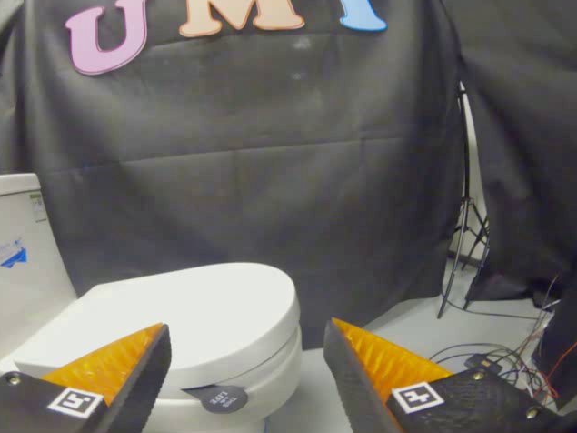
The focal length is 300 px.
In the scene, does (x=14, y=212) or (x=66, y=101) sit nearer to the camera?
(x=14, y=212)

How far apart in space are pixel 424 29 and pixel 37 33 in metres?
1.332

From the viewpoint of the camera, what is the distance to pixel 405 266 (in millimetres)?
901

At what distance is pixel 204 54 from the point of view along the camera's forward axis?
2.192 ft

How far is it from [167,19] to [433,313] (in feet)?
4.577

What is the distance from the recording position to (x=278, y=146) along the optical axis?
73.9cm

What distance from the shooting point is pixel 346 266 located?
0.833m

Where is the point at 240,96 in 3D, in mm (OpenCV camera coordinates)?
(-117, -355, 707)

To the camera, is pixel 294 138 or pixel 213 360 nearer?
pixel 213 360

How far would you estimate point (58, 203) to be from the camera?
658mm

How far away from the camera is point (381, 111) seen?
2.447ft

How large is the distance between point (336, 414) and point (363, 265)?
478 millimetres

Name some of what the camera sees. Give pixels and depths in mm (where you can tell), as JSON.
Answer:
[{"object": "light stand", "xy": [464, 162], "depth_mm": 931}, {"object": "white toilet", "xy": [205, 413]}]

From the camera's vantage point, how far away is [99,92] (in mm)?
649

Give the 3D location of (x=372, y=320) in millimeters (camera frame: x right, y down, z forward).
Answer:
(285, 390, 907)

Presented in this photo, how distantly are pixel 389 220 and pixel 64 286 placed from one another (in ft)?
2.744

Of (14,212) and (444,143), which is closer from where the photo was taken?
(14,212)

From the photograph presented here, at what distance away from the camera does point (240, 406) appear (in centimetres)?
20.8
